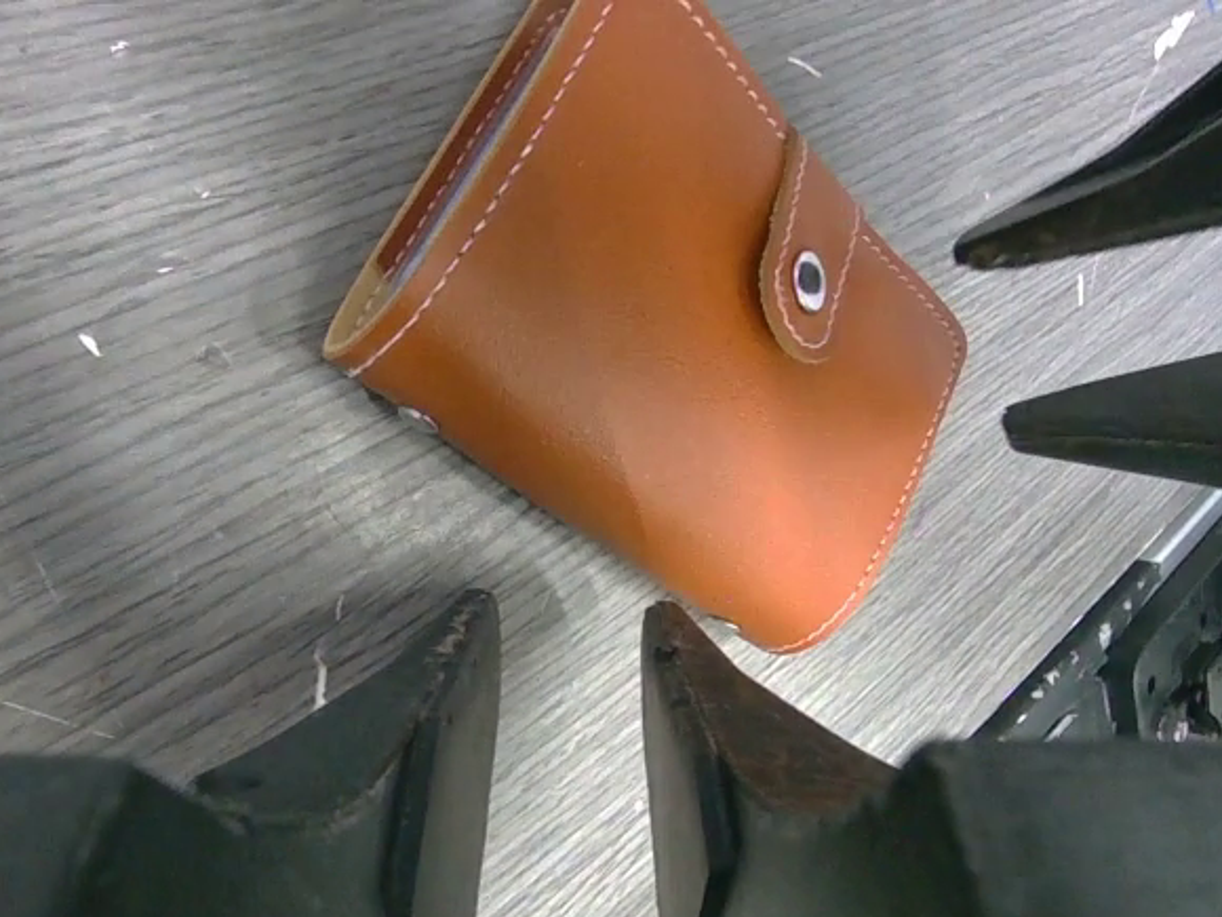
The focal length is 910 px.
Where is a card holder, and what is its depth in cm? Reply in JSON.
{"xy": [635, 310], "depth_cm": 12.9}
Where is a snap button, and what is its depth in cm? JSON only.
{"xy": [807, 268], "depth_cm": 14.2}
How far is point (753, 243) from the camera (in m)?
0.139
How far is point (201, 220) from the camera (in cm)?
12.0
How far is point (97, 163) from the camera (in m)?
0.112
